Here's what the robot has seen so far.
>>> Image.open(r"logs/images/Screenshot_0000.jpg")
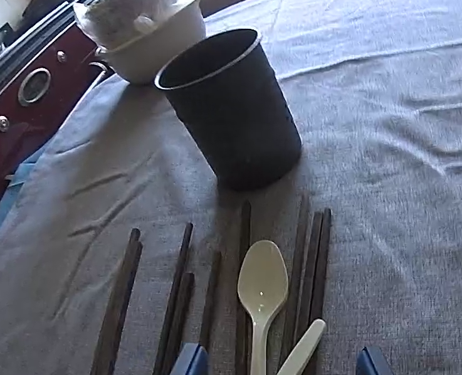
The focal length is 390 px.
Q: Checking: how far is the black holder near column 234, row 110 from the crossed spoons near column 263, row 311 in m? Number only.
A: 0.130
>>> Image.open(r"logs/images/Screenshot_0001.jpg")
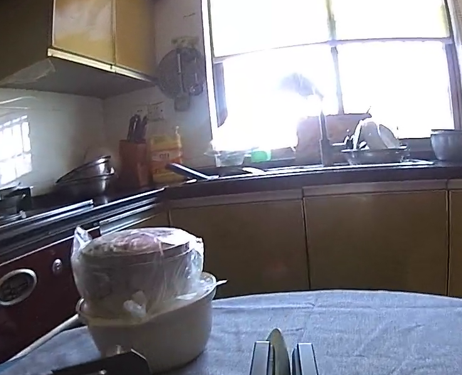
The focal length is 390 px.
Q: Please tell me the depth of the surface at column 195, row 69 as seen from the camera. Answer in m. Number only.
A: 1.746
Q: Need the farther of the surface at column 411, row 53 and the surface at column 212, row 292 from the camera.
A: surface at column 411, row 53
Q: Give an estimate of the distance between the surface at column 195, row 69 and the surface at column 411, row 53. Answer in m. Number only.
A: 0.996
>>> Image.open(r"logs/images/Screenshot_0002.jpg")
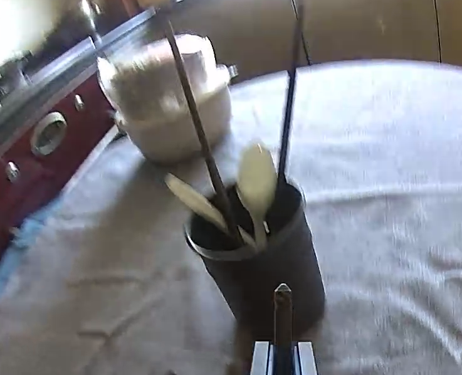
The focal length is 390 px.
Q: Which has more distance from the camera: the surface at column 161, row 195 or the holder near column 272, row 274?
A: surface at column 161, row 195
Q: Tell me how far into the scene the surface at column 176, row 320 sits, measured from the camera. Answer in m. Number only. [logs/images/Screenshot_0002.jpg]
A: 0.329
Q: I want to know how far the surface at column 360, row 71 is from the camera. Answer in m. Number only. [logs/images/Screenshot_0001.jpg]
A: 1.637
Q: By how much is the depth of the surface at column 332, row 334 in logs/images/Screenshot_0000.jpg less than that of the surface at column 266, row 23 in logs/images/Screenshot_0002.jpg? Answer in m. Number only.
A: 0.941
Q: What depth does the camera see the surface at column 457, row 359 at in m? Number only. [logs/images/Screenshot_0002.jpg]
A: 0.211
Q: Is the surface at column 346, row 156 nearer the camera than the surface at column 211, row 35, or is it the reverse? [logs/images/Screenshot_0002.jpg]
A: surface at column 346, row 156
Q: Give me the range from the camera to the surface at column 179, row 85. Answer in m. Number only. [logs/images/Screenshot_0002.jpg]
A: 0.504
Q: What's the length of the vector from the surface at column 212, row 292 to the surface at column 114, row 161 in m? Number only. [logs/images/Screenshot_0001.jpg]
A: 1.322
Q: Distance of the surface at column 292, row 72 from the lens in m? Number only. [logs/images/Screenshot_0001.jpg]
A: 1.475
